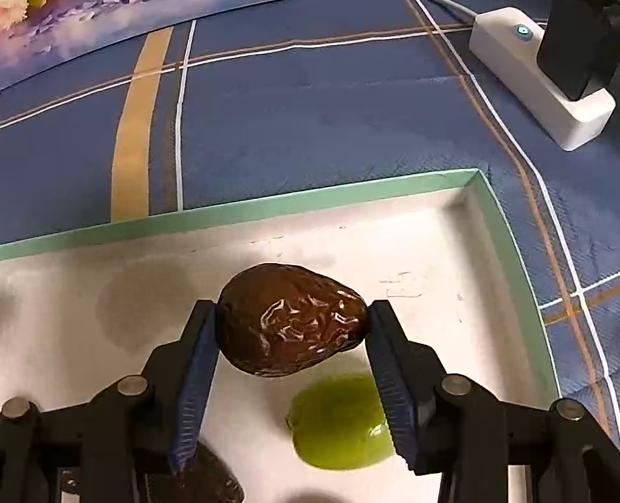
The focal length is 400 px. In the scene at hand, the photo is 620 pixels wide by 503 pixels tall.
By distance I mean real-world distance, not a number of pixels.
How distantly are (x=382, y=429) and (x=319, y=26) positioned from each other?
282mm

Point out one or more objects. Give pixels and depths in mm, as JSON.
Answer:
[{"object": "wrinkled brown date", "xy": [291, 320], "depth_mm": 105}, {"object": "green fruit", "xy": [339, 421], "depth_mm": 129}, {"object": "black charger", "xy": [586, 41], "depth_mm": 155}]

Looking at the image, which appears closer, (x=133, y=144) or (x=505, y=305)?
(x=505, y=305)

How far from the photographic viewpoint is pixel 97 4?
0.881 feet

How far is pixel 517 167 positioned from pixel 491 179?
2.0cm

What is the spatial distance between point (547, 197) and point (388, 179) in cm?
9.9

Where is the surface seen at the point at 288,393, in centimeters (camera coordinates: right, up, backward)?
(-0.9, -6.3, -16.9)

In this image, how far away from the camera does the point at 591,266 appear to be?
17.7 cm

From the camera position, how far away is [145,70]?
272mm

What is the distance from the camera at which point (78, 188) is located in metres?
0.226

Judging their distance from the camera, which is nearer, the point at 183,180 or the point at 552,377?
the point at 552,377

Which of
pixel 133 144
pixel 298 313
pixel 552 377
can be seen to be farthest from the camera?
pixel 133 144

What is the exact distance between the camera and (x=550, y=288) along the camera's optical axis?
0.176 meters

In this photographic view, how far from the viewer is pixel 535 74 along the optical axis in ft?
0.675

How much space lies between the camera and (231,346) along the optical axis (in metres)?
0.106

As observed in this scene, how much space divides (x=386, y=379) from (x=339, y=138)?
162 millimetres

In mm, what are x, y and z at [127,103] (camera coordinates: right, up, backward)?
(-134, 107, -255)

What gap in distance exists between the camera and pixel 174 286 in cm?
19.5
